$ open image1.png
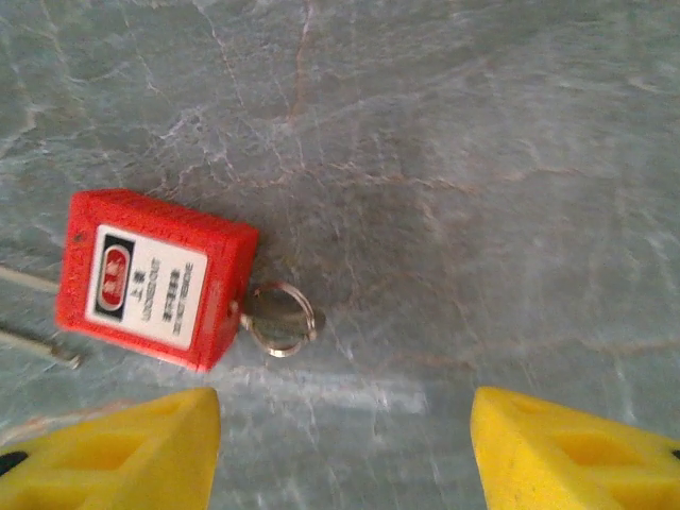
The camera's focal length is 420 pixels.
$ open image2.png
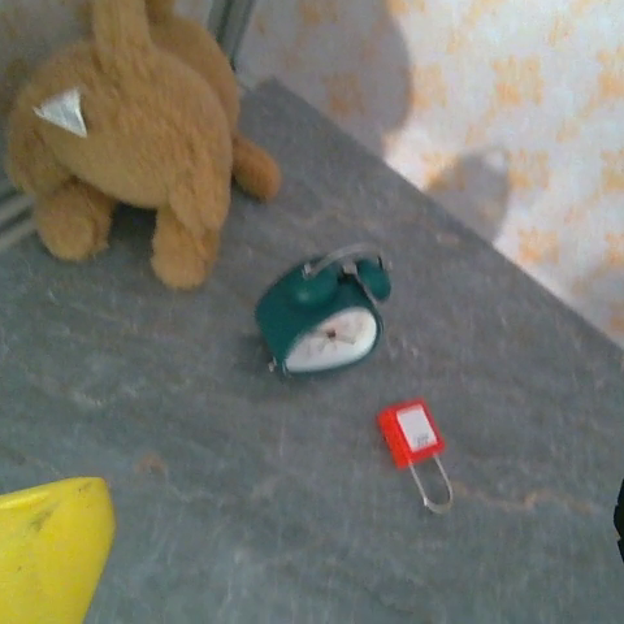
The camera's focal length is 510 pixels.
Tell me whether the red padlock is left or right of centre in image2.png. Right
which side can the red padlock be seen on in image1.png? Left
